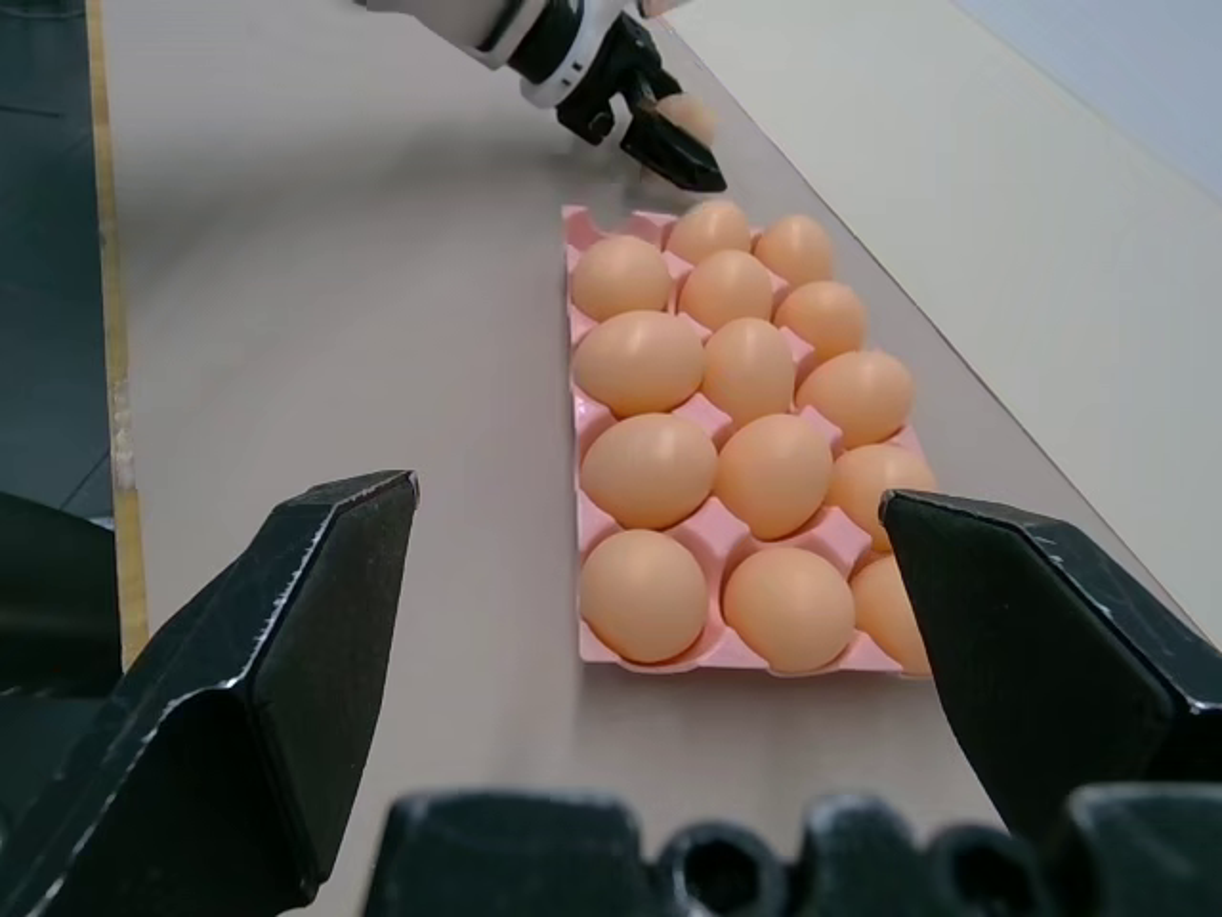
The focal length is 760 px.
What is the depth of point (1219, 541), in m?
0.348
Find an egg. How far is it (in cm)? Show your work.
Position in the image: (787, 600)
Edges: (745, 561), (838, 654)
Apparent size = sqrt((838 - 745)**2 + (654 - 561)**2) = 132 px
Physical size ~ 4.0 cm
Depth = focal length * physical size / apparent size = 760 * 4.0 / 132 = 23.0 cm
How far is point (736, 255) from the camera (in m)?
0.331
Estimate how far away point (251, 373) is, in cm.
29.9
